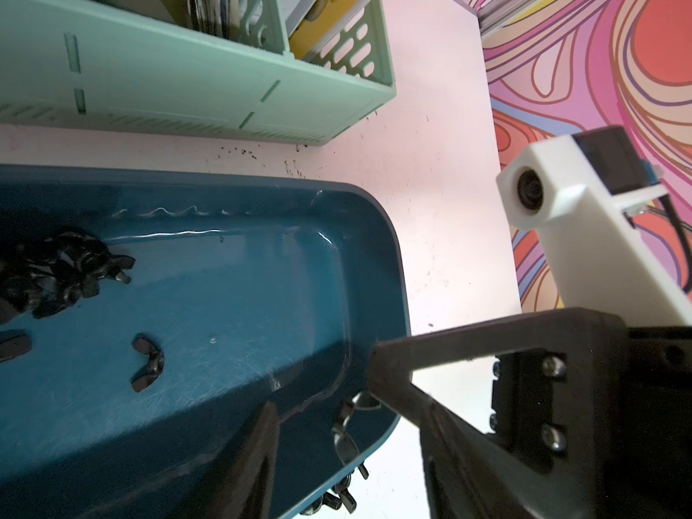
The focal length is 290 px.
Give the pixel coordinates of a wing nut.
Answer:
(347, 447)

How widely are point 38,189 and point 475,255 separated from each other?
0.437 meters

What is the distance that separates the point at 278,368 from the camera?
0.218 meters

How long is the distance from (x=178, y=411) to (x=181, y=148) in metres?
0.153

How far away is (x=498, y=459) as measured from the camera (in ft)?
0.308

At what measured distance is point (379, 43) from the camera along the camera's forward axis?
0.625 feet

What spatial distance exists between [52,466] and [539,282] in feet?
2.133

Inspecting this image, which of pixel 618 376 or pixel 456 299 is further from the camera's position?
pixel 456 299

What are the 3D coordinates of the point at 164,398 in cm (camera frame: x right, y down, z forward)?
(-10.6, 7.6, 17.2)

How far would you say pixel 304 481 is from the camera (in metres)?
0.171

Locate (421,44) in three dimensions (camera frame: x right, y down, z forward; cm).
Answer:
(9.8, -26.3, 37.3)

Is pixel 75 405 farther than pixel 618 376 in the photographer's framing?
Yes

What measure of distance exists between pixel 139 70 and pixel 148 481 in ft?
0.646

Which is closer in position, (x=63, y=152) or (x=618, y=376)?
(x=618, y=376)

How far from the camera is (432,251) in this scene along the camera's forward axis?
35.5 cm

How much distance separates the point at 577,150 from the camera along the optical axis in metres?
0.129

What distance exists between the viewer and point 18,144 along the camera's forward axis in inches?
5.60

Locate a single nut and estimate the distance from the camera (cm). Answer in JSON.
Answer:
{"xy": [157, 363], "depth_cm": 16.7}

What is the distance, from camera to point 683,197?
1.301ft

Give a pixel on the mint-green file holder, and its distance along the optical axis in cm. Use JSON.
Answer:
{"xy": [200, 90], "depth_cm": 14.3}
